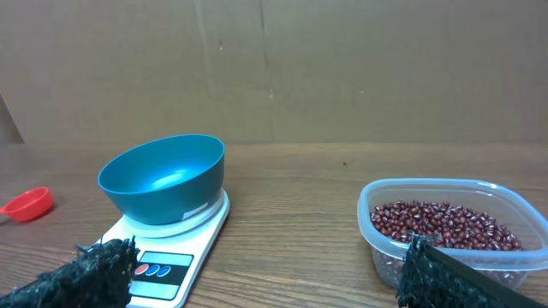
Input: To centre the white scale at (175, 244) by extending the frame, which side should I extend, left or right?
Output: Left.
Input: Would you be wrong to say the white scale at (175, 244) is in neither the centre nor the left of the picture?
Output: Yes.
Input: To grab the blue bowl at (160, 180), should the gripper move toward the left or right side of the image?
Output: Left.
